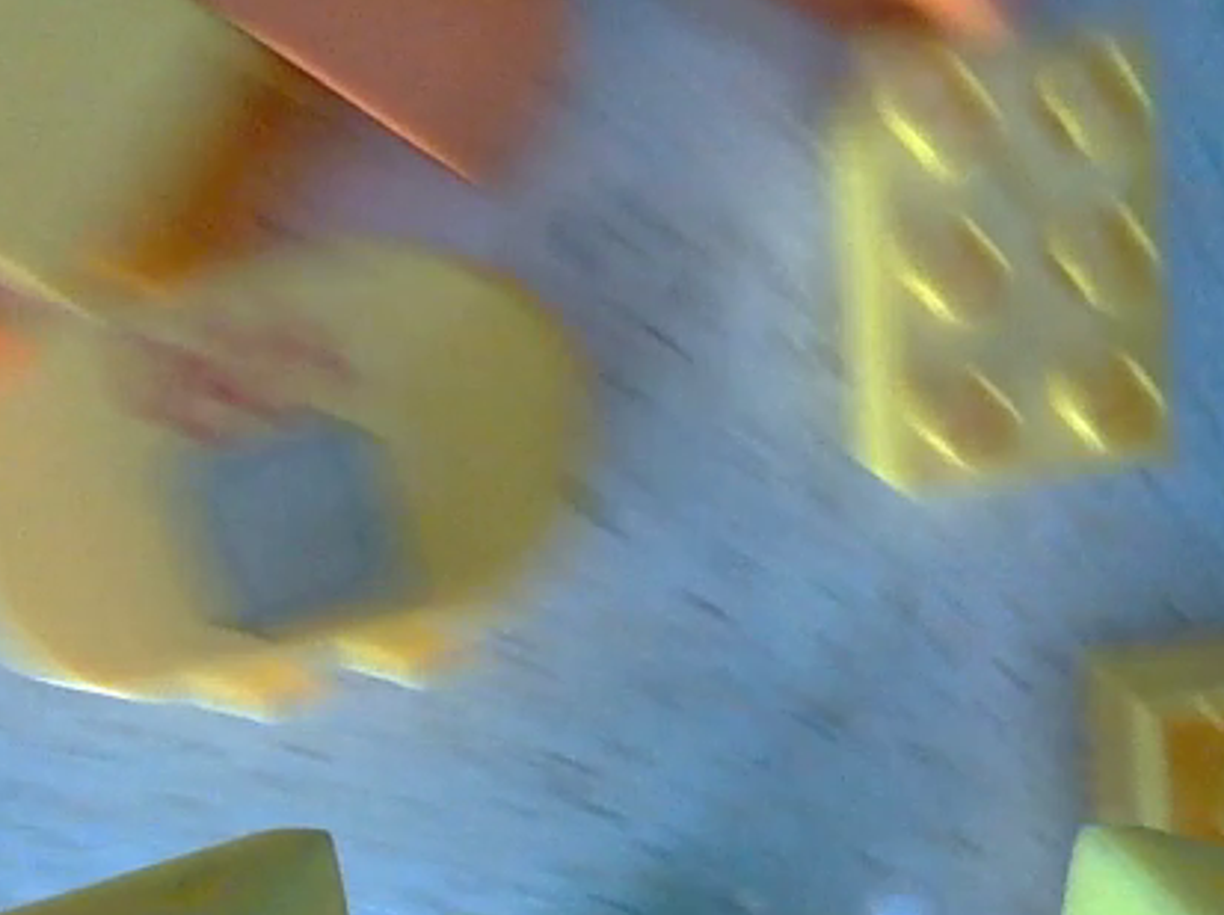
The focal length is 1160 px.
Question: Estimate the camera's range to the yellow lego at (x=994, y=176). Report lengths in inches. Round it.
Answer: About 5 in from the camera.

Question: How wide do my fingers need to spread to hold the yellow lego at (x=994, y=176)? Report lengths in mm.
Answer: I'd estimate 34 mm.

